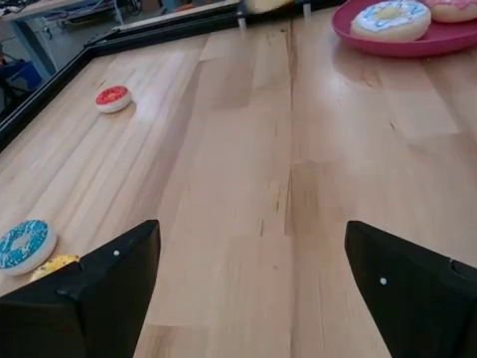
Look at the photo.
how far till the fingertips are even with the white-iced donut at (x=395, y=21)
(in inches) 11.4 in
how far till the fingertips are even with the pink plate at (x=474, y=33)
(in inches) 9.4 in
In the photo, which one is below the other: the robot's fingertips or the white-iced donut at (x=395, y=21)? the robot's fingertips
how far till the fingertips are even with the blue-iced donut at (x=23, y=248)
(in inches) 4.7 in
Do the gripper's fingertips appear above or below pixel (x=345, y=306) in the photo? above
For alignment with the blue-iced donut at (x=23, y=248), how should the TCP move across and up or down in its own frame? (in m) left: 0.169 m, down: 0.078 m
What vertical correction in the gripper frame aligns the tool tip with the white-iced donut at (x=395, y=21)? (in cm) up: 10.1 cm
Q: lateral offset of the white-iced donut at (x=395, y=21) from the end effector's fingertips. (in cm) right: 17.2 cm
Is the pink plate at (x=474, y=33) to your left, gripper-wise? no
